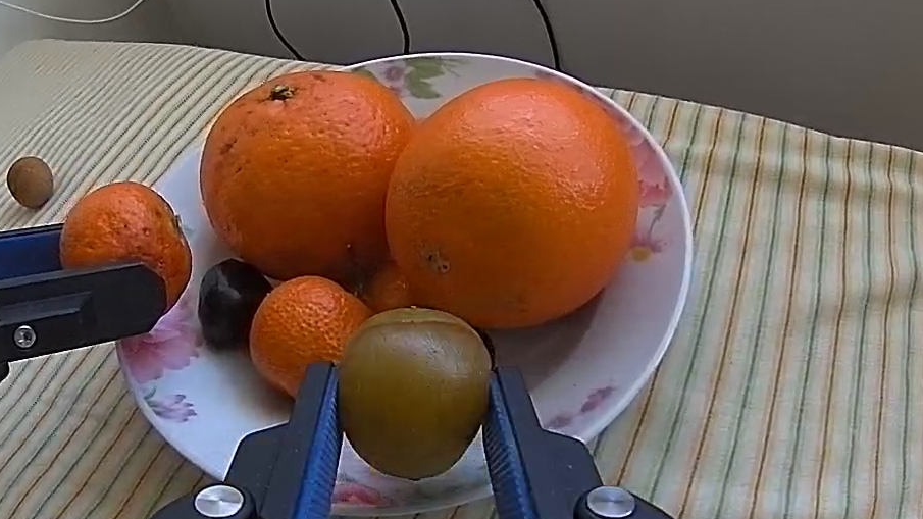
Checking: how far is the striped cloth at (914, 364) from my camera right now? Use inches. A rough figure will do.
6
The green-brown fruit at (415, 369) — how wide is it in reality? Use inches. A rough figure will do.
1
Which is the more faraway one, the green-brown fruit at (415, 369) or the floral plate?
floral plate
